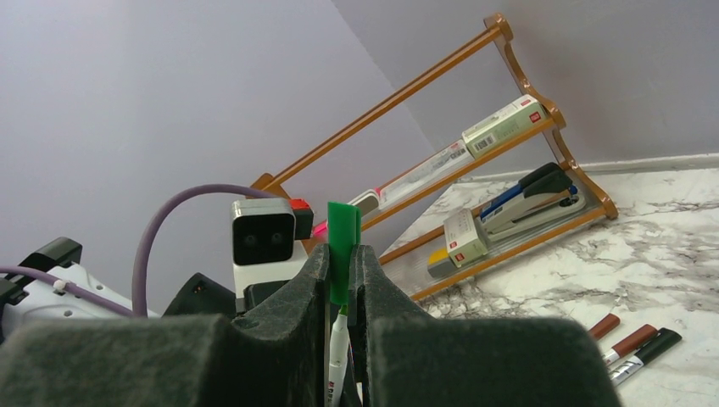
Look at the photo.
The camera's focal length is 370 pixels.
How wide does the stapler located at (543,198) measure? 2.8 inches
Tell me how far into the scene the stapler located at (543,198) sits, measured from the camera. 21.7 inches
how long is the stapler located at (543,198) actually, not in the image 5.6 inches
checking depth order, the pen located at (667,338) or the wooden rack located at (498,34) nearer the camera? The pen
